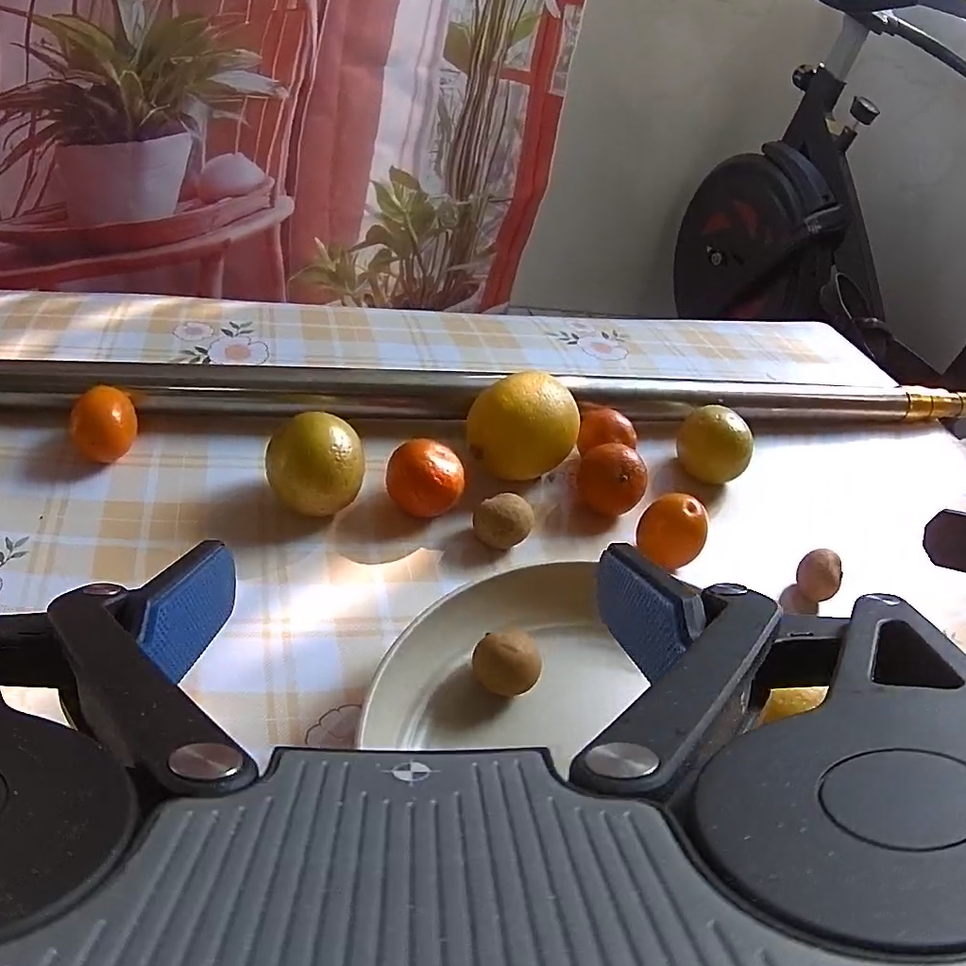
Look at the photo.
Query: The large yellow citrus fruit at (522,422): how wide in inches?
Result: Best guess: 2.4 in.
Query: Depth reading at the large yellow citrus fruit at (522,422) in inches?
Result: About 13.9 in from the camera.
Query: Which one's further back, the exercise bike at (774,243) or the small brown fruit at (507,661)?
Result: The farther one is the exercise bike.
